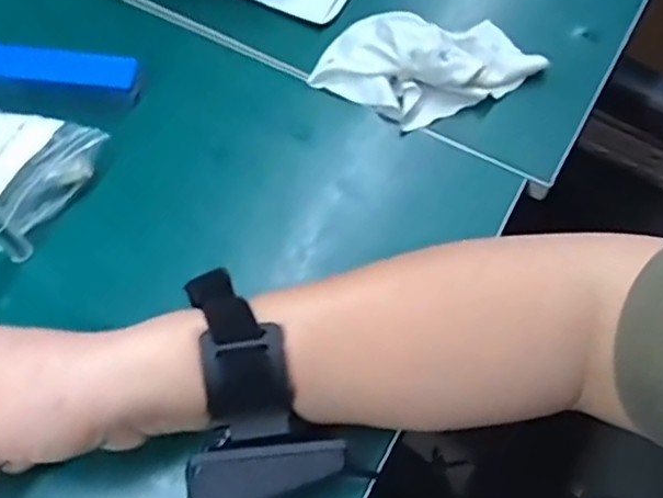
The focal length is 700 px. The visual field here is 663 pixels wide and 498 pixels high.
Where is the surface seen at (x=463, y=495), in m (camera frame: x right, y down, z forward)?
(0.101, 0.189, 0.543)

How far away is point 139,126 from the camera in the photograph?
1.389ft

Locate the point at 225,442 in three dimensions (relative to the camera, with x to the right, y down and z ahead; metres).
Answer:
(-0.046, 0.084, 0.302)

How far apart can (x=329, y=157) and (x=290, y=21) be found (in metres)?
0.111

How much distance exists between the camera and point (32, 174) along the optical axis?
1.280 ft

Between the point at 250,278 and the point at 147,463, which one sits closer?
the point at 147,463

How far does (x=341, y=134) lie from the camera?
1.406 ft

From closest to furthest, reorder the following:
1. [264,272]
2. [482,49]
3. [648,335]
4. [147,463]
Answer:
[648,335]
[147,463]
[264,272]
[482,49]

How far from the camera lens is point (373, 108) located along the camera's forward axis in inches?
17.06

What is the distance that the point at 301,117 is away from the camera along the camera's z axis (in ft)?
1.417

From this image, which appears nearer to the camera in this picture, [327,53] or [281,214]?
[281,214]

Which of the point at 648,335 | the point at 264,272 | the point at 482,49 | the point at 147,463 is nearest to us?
the point at 648,335

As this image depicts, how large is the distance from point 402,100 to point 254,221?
4.72 inches

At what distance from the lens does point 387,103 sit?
0.430 metres

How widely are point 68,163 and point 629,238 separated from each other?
0.970ft

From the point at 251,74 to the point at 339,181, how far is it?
9.6cm

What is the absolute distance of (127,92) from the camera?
42.3cm

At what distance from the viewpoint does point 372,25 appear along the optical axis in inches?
17.57

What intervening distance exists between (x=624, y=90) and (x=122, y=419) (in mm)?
487

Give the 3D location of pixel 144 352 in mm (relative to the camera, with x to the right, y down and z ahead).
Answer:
(-77, 42, 286)

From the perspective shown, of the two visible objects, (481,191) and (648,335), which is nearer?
(648,335)

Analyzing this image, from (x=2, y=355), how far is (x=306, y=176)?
7.74 inches

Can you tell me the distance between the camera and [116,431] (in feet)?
0.960
